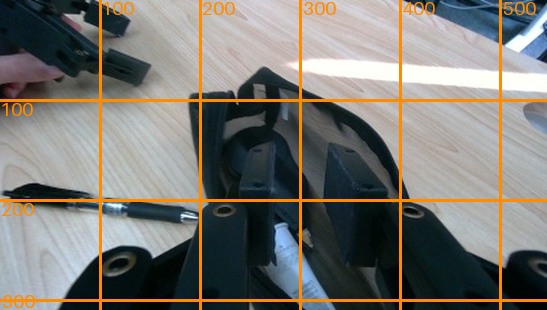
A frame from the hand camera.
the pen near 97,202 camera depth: 7.6 inches
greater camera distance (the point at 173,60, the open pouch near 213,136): The point at 173,60
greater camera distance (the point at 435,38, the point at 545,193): The point at 435,38
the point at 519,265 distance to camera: 2.3 inches
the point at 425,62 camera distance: 12.0 inches
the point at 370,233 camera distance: 3.1 inches
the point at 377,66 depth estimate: 11.7 inches
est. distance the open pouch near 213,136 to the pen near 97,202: 4.4 inches
